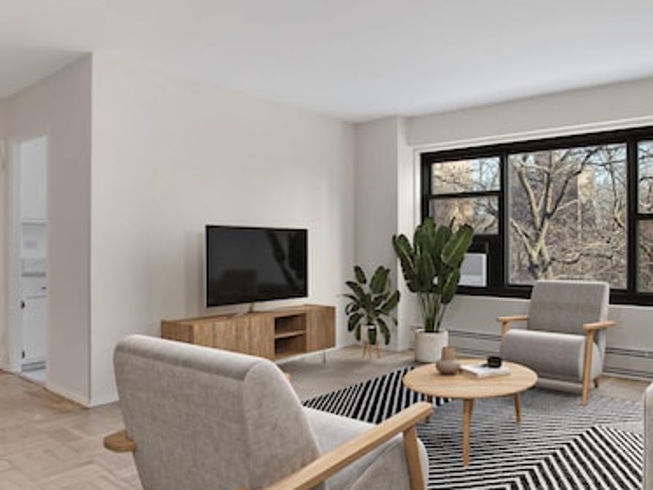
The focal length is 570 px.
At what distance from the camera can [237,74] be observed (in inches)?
181

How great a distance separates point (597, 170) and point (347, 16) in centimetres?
286

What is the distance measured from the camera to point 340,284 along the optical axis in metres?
6.11

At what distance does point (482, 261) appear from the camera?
5625mm

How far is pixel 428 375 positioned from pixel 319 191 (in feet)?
9.55

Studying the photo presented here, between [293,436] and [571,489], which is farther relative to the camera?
[571,489]

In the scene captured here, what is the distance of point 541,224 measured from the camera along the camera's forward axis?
5.23 meters

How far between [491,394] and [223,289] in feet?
8.08

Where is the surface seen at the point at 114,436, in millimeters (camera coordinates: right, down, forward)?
(-666, 610, 1915)

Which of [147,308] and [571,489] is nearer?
[571,489]

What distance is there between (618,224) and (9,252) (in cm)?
547

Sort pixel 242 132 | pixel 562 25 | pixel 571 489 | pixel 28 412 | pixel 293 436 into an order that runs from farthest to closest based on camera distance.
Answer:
pixel 242 132, pixel 28 412, pixel 562 25, pixel 571 489, pixel 293 436

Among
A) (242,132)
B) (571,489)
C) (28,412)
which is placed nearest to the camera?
(571,489)

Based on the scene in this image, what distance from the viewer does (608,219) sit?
478 centimetres

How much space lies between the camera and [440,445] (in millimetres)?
3196

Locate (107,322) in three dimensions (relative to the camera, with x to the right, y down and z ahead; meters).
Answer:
(-1.55, 0.55, 4.28)

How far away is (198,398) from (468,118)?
461 cm

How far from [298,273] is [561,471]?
3054mm

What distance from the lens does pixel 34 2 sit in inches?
130

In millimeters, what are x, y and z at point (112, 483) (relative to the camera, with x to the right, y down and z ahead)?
(-1010, 1145, 2888)

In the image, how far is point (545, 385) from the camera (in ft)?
14.2

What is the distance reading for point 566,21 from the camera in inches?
128

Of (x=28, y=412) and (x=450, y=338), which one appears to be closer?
(x=28, y=412)
